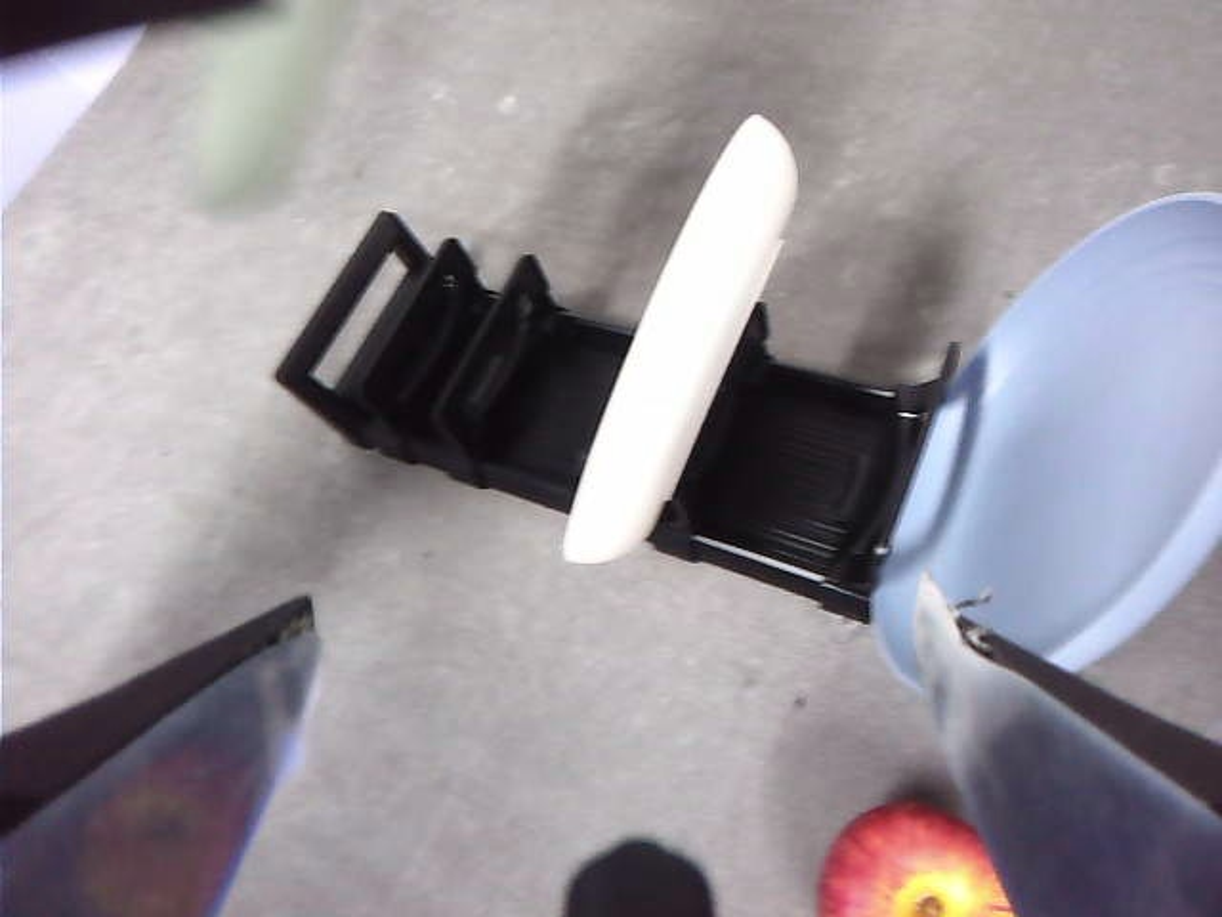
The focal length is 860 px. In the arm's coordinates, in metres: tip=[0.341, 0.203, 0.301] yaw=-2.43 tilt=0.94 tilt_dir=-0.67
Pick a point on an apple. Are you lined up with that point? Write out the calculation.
Apple: pixel (915, 864)
Spot straight below the gripper: (779, 849)
Gap right in the picture ~ 0.051 m
Gap up in the picture ~ -0.013 m
Picture right, in the arm's axes = (cos(yaw), sin(yaw)) = (cos(-2.43), sin(-2.43)) = (-0.757, -0.653)
Picture up, in the arm's axes = (-sin(yaw), cos(yaw)) = (0.653, -0.757)
Move = gap right * picture right + gap up * picture up = 0.051 * (-0.757, -0.653) + (-0.013) * (0.653, -0.757) = (-0.047, -0.023) m
Goal = tip + move = (0.341, 0.203) + (-0.047, -0.023) = (0.294, 0.180) m
Distance to move = sqrt((-0.047)**2 + (-0.023)**2) = 0.052 m
Lined up (within 0.02 m)? 0.052 >= 0.02, so no
